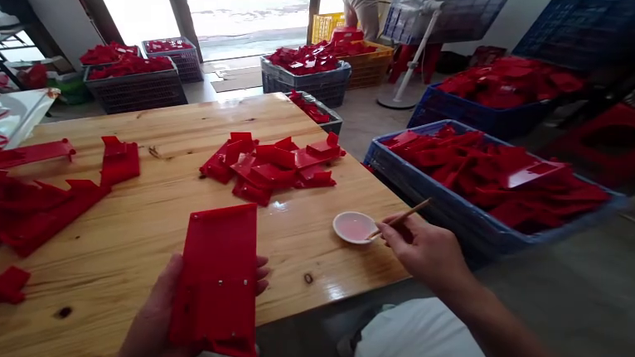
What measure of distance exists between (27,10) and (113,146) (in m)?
2.54

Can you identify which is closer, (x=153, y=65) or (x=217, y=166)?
(x=217, y=166)

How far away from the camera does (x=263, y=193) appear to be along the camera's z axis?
1.555ft

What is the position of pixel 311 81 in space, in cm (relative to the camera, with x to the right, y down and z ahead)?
(-4.6, -90.2, 177.1)

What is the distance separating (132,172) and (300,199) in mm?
364

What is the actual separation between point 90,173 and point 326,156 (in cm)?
51.8

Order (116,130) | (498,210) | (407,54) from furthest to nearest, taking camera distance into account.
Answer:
(407,54) → (498,210) → (116,130)

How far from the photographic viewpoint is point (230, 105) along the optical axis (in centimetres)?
74.9

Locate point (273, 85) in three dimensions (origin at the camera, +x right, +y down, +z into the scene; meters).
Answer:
(-0.356, -1.004, 2.014)

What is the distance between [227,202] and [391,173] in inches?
33.39

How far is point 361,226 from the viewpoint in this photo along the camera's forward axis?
17.62 inches

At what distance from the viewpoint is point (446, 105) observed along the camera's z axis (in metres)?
1.63

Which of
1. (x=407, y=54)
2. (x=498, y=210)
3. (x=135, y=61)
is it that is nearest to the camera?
(x=498, y=210)

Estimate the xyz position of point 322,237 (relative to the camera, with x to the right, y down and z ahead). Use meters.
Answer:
(0.004, 0.125, 0.447)

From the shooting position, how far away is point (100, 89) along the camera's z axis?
1.48 meters

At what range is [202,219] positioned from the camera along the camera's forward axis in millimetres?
272

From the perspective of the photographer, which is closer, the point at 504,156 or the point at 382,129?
the point at 504,156

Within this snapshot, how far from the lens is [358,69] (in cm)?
213.4

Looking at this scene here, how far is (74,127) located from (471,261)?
1472mm

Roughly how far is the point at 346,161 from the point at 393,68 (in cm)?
249.6

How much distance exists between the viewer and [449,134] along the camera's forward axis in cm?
131.6

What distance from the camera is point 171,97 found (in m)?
1.90

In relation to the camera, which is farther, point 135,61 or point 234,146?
point 135,61
